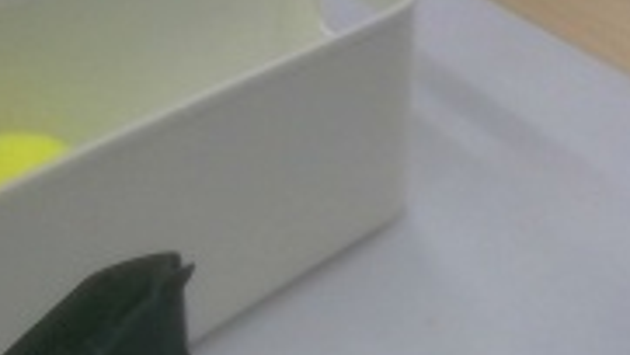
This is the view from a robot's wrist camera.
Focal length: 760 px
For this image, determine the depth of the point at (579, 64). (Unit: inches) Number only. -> 14.0
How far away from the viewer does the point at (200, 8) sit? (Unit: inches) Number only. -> 11.9
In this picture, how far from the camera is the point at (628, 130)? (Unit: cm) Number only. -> 31.7
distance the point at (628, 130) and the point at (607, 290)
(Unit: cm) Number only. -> 9.2
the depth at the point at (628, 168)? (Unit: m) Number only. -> 0.300
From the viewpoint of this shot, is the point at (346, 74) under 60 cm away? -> yes
